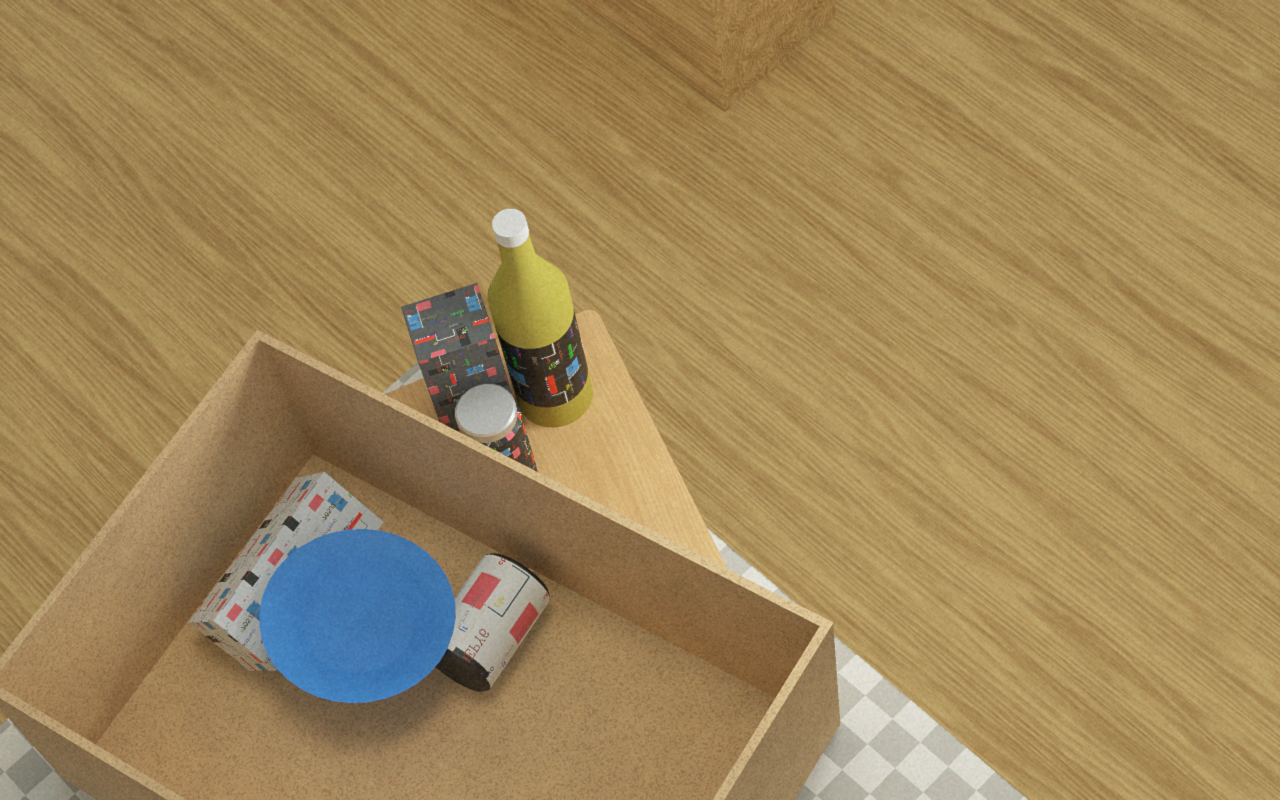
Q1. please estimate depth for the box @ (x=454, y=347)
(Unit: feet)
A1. 6.9 ft.

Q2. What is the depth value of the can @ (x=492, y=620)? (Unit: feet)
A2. 6.8 ft.

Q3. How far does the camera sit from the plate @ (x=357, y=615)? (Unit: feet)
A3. 6.8 ft.

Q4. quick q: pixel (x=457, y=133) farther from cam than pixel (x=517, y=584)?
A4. Yes.

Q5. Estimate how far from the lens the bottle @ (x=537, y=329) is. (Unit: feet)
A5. 6.9 ft.

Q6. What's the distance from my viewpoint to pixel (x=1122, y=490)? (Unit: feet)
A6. 9.7 ft.

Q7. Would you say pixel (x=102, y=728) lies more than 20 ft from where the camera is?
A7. No.

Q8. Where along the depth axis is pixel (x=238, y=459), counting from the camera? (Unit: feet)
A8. 7.0 ft.

